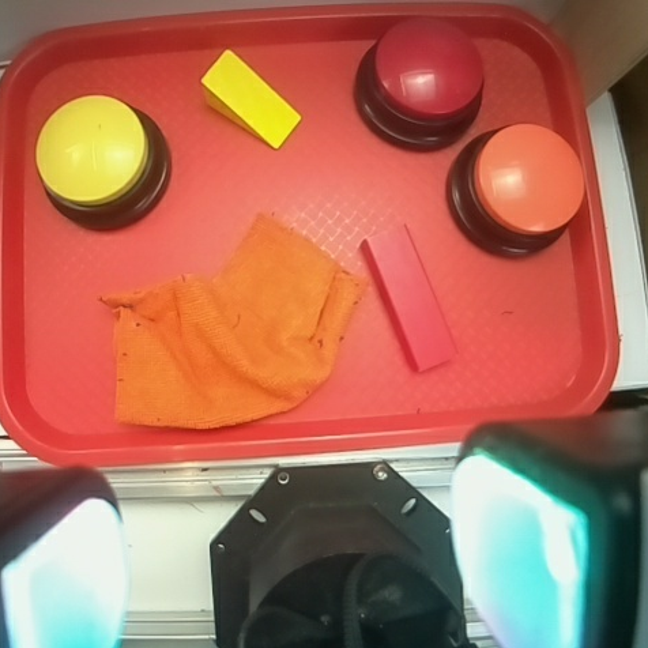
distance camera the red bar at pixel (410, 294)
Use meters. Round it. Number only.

0.29

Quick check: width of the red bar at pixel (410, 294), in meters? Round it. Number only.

0.03

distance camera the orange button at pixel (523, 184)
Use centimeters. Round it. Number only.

28

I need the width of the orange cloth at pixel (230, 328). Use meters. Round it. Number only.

0.10

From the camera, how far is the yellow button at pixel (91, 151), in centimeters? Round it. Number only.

27

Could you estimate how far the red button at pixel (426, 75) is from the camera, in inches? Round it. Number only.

11

